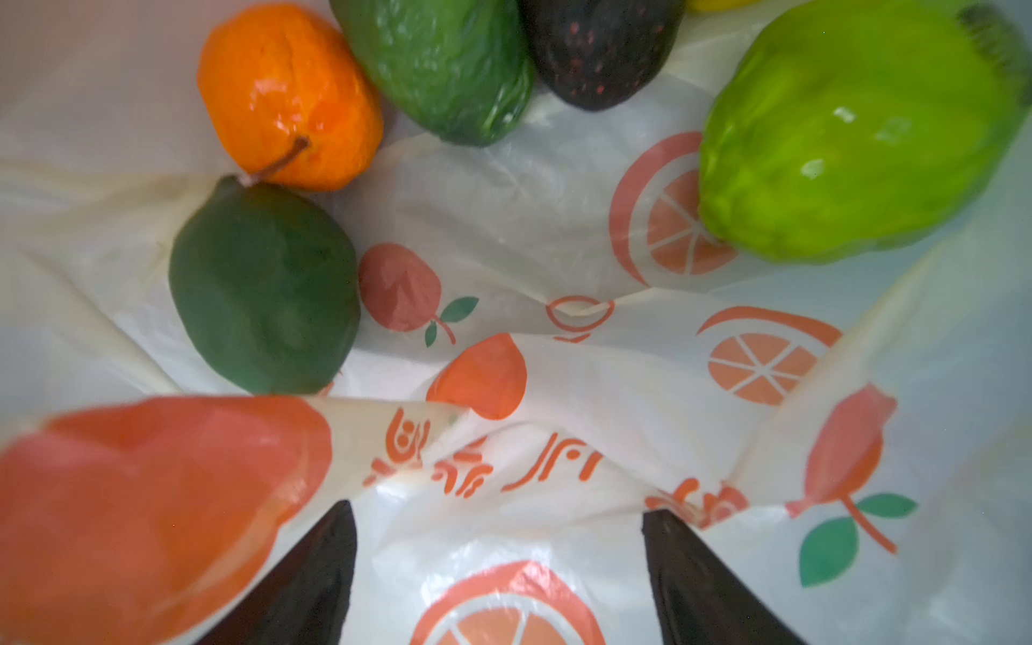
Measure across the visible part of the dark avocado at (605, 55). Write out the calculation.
True span ≈ 4.6 cm
Edge pixels: (532, 55), (668, 55)
Span in pixels = 668 - 532 = 136 px
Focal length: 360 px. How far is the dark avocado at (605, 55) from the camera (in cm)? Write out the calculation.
Depth = focal length * true span / span in pixels = 360 * 4.6 / 136 = 12.2 cm
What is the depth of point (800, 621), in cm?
18.0
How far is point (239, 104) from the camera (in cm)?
12.5
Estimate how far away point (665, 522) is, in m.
0.082
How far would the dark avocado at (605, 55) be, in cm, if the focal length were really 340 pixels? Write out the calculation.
Depth = focal length * true span / span in pixels = 340 * 4.6 / 136 = 11.5 cm
